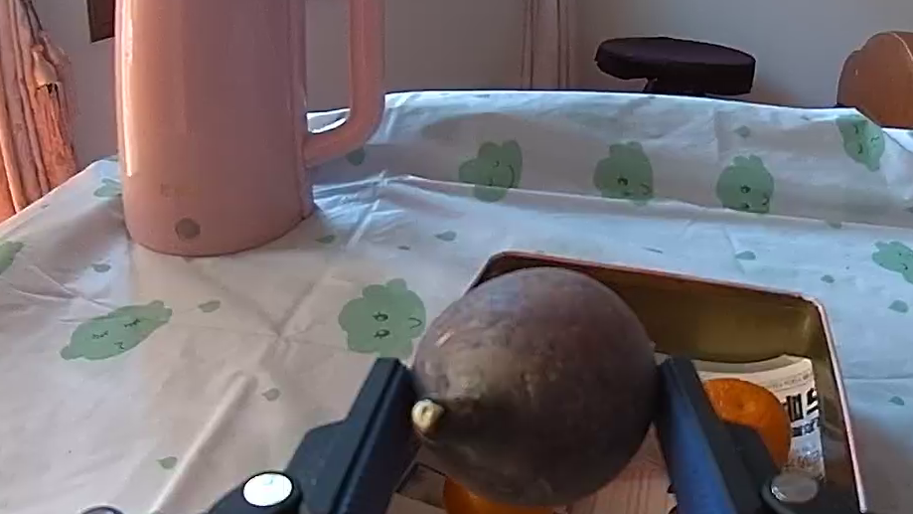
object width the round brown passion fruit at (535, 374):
4.5 centimetres.
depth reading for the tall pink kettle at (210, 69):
31.8 centimetres.
